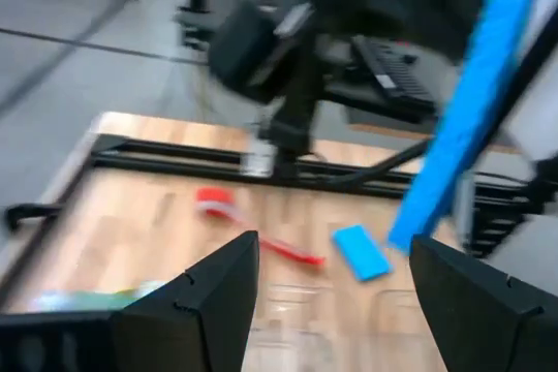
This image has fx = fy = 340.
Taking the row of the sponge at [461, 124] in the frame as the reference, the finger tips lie below it.
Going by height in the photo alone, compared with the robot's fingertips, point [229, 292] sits lower.
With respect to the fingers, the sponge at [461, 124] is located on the right.
